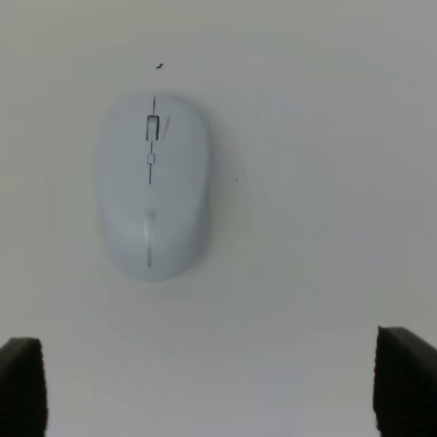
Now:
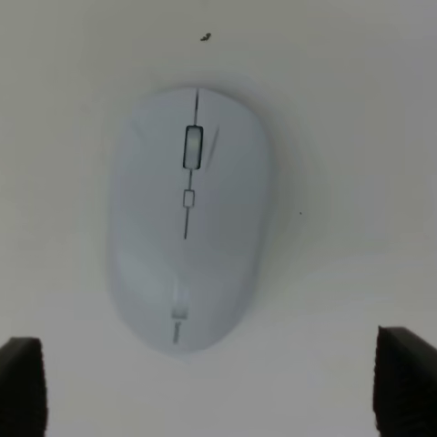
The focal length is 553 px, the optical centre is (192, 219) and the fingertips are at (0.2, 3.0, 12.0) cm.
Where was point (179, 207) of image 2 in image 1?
[144, 164]
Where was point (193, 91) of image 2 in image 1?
[151, 96]
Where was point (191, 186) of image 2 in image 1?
[152, 151]
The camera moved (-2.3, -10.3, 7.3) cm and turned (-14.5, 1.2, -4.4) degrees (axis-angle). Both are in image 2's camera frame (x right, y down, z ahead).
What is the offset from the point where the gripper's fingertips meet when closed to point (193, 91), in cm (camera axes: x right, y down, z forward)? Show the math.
Match in image 1: (151, 96)
Lens distortion: small
With the camera's turn undone = (151, 96) rotated by (14.5, -1.2, 4.4) degrees = (151, -67)
Parallax in y = -67 − 91 = -158 px
Pixels from centre = -67 − 219 = -286 px
Depth = (focal length × move down − pixels from centre × move ahead) ÷ parallax = (553 × (-10.3) − (-286) × 7.3) ÷ (-158) = (-5695.9 − (-2087.8)) ÷ (-158) = -3608.1 ÷ (-158) = 22.8 cm
Right of the camera = (x − centre x) × depth ÷ focal length = (193 − 192) × 22.8 ÷ 553 = 0.0 cm
Down from the camera = (y − centre y) × depth ÷ focal length = (91 − 219) × 22.8 ÷ 553 = -5.3 cm
From the fingertips = (right, down, depth) − fingertips = (0.0, -5.3, 22.8) − (0.2, 3.0, 12.0) = (-0.2, -8.3, 10.8) cm
Would closing now pinch that exact spot? no
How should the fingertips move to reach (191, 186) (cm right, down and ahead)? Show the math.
Match in image 1: (152, 151)
Lens distortion: small
With the camera's turn undone = (152, 151) rotated by (14.5, -1.2, 4.4) degrees = (149, -3)
Parallax in y = -3 − 186 = -189 px
Pixels from centre = -3 − 219 = -222 px
Depth = (focal length × move down − pixels from centre × move ahead) ÷ parallax = (553 × (-10.3) − (-222) × 7.3) ÷ (-189) = (-5695.9 − (-1620.6)) ÷ (-189) = -4075.3 ÷ (-189) = 21.6 cm
Right of the camera = (x − centre x) × depth ÷ focal length = (191 − 192) × 21.6 ÷ 553 = 0.0 cm
Down from the camera = (y − centre y) × depth ÷ focal length = (186 − 219) × 21.6 ÷ 553 = -1.3 cm
From the fingertips = (right, down, depth) − fingertips = (0.0, -1.3, 21.6) − (0.2, 3.0, 12.0) = (-0.2, -4.3, 9.6) cm
Would closing now pinch that exact spot? no
